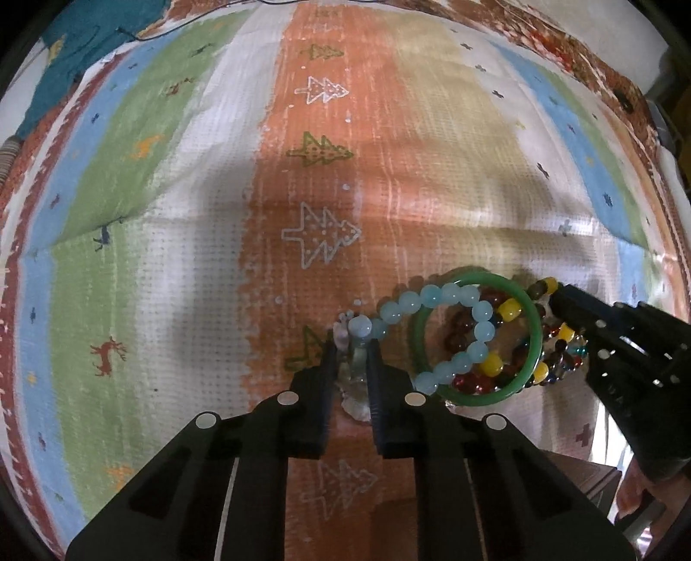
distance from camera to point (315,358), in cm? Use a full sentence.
Measured from the camera, point (315,358) is 12.5 centimetres away.

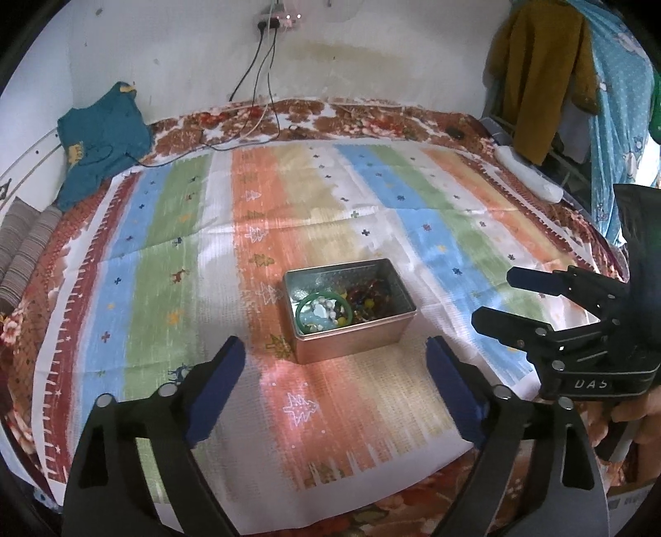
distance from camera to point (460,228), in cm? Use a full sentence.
Measured from the camera, point (460,228) is 51.9 centimetres away.

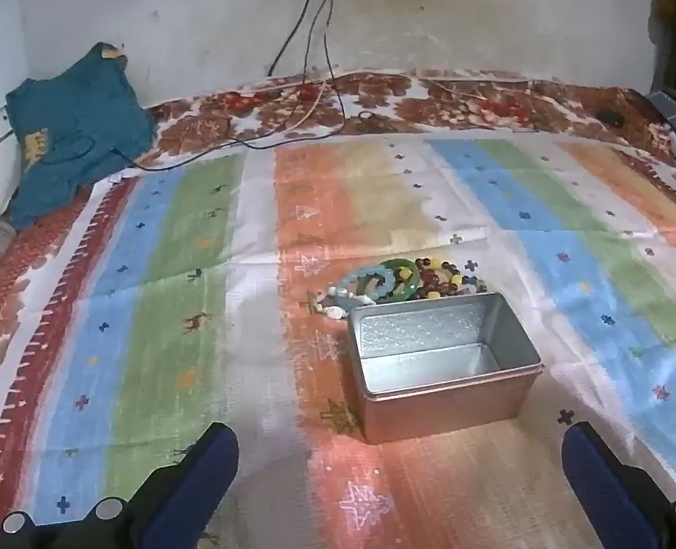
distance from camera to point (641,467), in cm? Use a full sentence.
Measured from the camera, point (641,467) is 22.7 centimetres away.

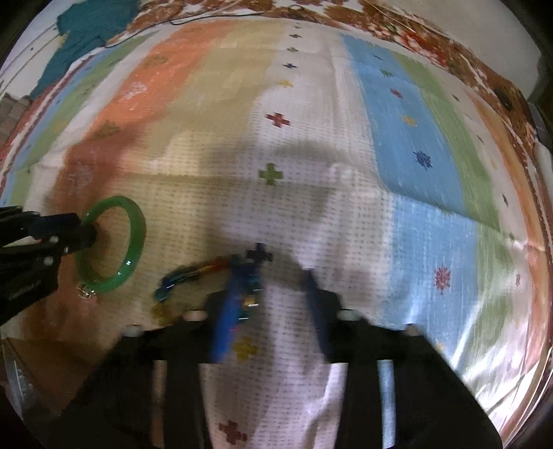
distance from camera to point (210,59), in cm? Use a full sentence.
Measured from the camera, point (210,59) is 20.2 centimetres away.

